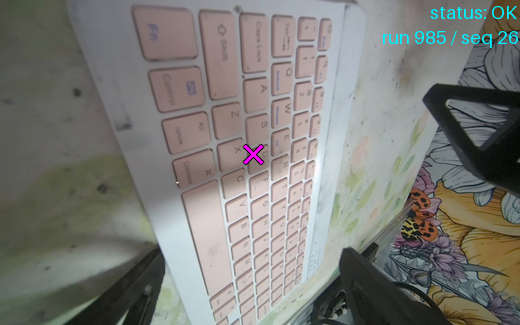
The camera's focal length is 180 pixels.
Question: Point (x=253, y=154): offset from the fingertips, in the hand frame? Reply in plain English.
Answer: For the tool tip to get to point (x=253, y=154), move it 0.0 inches to the left, 1.6 inches up and 1.4 inches forward.

